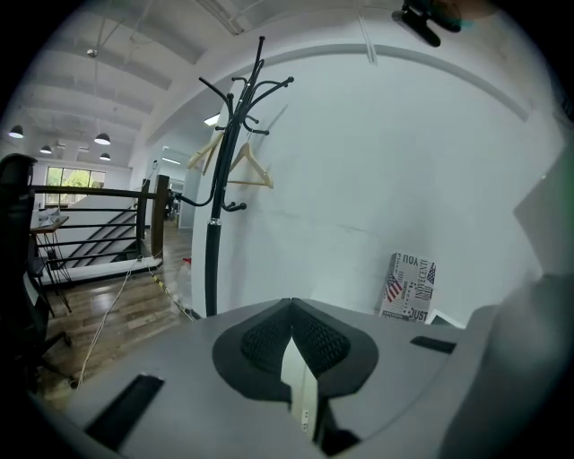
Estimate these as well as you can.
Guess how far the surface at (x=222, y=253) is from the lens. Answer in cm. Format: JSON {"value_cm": 73.2}
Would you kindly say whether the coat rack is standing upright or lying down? Standing upright
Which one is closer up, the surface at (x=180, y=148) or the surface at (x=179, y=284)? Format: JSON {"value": "surface at (x=179, y=284)"}
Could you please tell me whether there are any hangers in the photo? Yes, there are.
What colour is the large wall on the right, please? White
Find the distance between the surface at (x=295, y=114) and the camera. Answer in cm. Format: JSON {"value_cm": 55.2}
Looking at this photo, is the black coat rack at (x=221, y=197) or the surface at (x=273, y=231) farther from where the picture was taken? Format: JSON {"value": "surface at (x=273, y=231)"}
